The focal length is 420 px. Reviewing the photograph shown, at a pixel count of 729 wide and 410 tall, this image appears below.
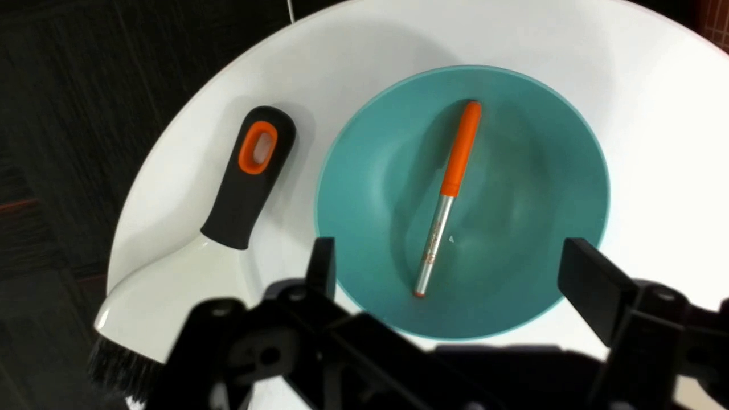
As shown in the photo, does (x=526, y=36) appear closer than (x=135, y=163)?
Yes

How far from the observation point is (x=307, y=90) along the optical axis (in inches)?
11.38

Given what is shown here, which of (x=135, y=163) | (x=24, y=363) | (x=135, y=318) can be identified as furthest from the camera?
(x=24, y=363)

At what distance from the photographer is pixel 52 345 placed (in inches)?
49.70

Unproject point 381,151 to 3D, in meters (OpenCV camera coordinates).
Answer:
(0.009, -0.037, 0.279)

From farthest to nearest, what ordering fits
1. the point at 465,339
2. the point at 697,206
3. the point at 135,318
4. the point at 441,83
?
the point at 135,318 > the point at 697,206 > the point at 465,339 > the point at 441,83

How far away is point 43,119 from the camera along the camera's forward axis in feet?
3.443

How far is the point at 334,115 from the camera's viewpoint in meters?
0.293

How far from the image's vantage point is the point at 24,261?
1.176 m

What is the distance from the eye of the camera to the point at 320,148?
0.983 feet

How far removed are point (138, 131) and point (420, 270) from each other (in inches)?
39.58

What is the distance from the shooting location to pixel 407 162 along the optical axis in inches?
11.42

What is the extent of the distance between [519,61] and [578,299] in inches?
7.34

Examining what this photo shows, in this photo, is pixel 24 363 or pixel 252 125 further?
pixel 24 363

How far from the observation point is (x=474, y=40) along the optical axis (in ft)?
0.901

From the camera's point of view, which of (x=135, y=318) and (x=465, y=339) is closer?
(x=465, y=339)

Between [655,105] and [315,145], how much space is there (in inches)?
9.14

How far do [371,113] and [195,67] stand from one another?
91.0 cm

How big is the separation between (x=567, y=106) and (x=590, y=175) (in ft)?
0.162

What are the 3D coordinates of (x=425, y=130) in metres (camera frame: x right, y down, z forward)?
(0.039, -0.052, 0.282)

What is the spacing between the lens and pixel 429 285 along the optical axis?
11.85 inches

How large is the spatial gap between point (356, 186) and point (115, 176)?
1.043 m

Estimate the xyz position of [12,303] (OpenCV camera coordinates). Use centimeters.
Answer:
(-103.8, 28.4, 122.2)
